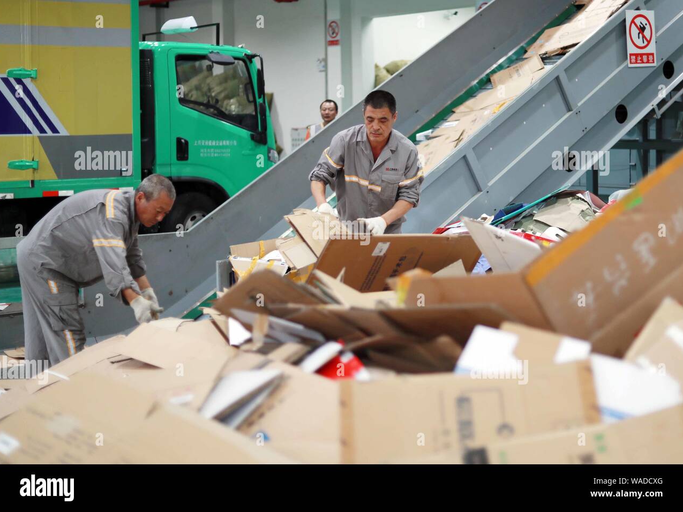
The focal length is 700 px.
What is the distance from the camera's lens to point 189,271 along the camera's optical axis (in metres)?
4.93

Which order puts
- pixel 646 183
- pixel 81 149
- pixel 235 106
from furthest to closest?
pixel 235 106, pixel 81 149, pixel 646 183

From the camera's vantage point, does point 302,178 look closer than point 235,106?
Yes

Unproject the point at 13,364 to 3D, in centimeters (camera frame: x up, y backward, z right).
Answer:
(-61, -390, -183)

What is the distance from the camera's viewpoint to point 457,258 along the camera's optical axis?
3.06 metres

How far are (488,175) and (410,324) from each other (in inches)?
123

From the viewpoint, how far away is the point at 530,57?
5.66 meters

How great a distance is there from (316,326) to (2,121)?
4548 millimetres

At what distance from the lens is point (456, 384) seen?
1.43 metres

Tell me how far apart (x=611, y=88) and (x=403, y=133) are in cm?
163

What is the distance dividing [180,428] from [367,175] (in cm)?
253

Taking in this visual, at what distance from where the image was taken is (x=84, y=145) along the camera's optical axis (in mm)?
5718

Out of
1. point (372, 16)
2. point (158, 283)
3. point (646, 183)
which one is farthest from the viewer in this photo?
point (372, 16)

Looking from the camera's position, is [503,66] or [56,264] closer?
[56,264]

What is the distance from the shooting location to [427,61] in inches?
224

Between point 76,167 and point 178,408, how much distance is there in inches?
186

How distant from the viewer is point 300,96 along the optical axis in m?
12.3

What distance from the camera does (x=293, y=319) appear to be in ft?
6.13

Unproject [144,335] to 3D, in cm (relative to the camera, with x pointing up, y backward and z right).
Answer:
(-28, -244, -69)

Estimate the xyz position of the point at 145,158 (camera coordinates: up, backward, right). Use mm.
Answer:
(912, -6558, -1838)

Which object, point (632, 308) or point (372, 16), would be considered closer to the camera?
point (632, 308)

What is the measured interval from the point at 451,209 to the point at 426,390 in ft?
10.5

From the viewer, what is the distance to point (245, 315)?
197 centimetres
